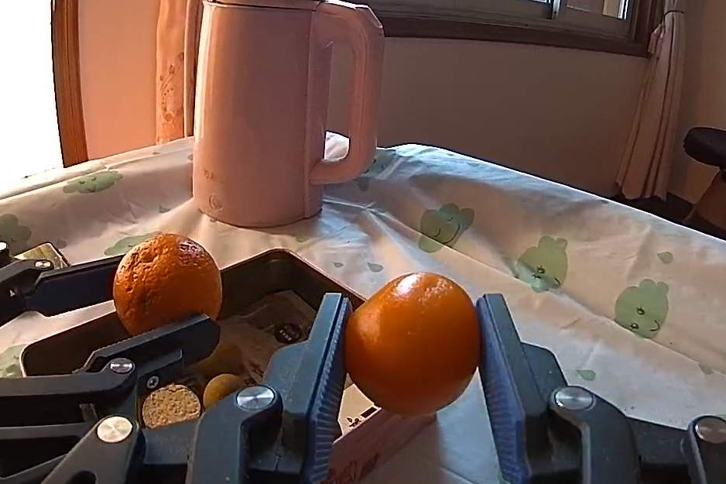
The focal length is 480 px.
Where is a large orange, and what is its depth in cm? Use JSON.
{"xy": [413, 340], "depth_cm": 10.2}
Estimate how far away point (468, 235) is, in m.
0.410
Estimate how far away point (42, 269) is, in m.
0.145
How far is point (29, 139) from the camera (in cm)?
85.5
